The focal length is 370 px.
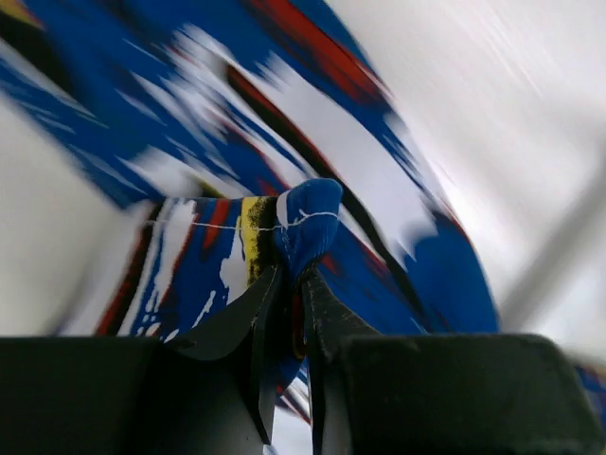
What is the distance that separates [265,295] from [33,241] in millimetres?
167

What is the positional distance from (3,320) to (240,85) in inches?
7.34

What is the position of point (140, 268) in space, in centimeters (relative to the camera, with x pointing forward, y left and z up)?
(20.1, 9.0, -1.9)

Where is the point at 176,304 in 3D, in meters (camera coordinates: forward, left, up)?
(0.188, 0.066, -0.037)

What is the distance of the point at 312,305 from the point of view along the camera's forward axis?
100mm

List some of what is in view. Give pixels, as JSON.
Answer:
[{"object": "trousers", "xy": [304, 213]}]

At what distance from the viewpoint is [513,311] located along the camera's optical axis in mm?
245

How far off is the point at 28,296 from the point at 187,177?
0.111 meters

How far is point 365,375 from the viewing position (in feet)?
0.106

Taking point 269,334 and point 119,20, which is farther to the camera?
point 119,20

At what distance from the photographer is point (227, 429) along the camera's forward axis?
0.066 meters

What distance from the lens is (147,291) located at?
19.7 cm

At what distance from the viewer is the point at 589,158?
0.246m

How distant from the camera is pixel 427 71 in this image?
0.222 m

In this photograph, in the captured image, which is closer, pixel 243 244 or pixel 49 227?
pixel 243 244

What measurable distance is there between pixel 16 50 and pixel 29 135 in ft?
0.137

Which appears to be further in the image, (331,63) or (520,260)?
(520,260)

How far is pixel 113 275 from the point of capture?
0.675 ft
